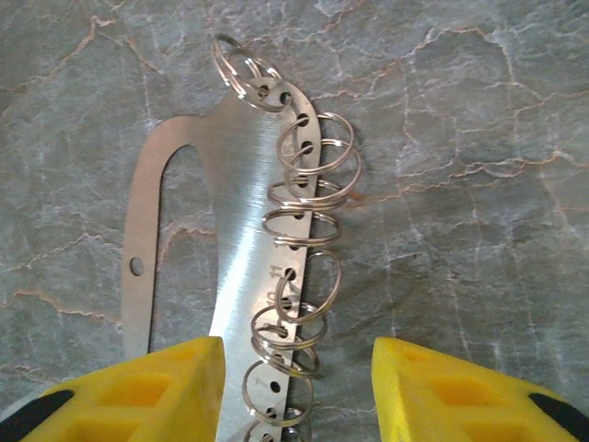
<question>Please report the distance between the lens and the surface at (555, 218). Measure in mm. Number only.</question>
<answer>87</answer>
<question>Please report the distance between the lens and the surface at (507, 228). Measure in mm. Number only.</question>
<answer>91</answer>
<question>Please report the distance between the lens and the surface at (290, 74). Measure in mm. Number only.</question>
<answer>113</answer>
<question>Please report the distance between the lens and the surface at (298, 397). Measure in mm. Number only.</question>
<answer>120</answer>
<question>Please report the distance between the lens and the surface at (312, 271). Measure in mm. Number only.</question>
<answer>115</answer>
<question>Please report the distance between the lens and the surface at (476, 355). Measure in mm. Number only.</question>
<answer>96</answer>
